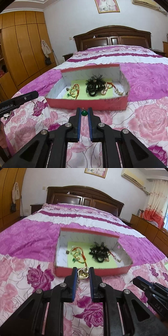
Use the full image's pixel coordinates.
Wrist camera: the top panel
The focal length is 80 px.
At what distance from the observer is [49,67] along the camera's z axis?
220.7 centimetres

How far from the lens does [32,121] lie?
211mm

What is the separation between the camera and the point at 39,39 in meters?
1.76

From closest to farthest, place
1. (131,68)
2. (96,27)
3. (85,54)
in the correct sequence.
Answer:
(131,68) → (85,54) → (96,27)

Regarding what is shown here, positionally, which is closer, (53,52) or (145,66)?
(145,66)

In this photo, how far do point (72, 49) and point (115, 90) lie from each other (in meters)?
2.18

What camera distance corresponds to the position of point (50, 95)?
0.29 meters

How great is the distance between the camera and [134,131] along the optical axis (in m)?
0.13

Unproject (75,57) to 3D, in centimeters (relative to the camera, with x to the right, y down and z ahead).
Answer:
(-14.0, -43.4, 125.1)

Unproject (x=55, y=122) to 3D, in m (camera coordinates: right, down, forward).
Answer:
(-0.084, 0.113, 0.204)

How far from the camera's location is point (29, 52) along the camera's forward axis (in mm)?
1551

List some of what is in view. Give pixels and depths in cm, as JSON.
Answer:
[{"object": "red box", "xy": [87, 104], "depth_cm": 21.1}, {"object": "wooden wardrobe", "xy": [21, 52], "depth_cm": 132.7}, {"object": "dark wooden headboard", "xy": [112, 37], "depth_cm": 157.8}, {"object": "green bead earring", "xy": [84, 112], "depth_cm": 11.6}]

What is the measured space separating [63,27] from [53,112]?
7.951 ft

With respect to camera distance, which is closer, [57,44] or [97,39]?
[97,39]

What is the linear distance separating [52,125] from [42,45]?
2.33 m

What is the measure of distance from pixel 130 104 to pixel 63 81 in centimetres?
31.4

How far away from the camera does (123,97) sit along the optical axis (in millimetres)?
176

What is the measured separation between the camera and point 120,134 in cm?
6.0
